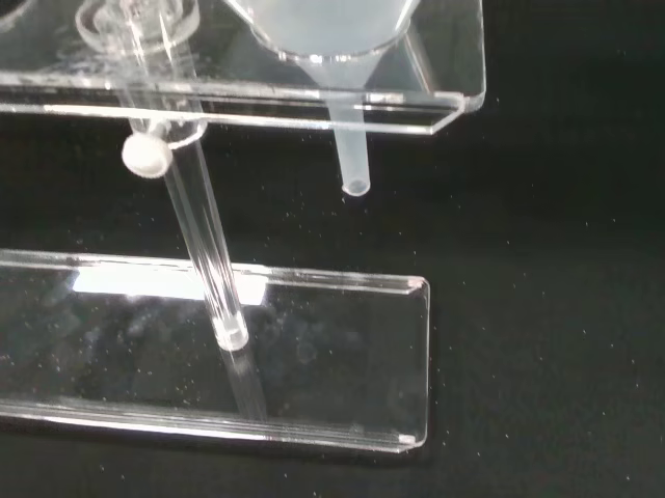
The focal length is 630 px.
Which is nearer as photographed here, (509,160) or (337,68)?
(337,68)

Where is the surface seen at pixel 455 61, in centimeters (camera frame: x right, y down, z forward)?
(3.1, -4.9, 16.4)

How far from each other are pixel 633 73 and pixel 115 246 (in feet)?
1.259

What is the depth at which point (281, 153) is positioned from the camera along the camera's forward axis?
42.4 centimetres

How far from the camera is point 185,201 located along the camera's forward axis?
237 millimetres

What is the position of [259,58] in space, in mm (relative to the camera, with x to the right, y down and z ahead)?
(-20, -52, 171)

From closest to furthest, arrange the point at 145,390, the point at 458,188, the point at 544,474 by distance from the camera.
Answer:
the point at 544,474
the point at 145,390
the point at 458,188

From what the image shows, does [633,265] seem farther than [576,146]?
No

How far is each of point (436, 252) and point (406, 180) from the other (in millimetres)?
63

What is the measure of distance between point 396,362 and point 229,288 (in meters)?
0.091

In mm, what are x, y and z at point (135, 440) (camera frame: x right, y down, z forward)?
(-92, 88, 294)

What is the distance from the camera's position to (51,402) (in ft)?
1.004

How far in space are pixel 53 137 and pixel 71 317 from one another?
0.160 metres

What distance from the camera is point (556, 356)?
1.045 feet

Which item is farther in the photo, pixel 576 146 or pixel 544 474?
pixel 576 146

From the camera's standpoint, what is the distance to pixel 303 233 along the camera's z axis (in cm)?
37.6

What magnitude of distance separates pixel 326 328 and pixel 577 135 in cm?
22.7

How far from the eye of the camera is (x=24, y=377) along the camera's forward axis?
315 millimetres

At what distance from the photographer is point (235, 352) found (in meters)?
0.319

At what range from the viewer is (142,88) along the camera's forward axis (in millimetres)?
166

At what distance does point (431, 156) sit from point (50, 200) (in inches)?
9.58

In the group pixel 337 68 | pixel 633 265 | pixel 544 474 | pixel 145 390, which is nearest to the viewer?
pixel 337 68

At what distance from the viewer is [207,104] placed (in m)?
0.167
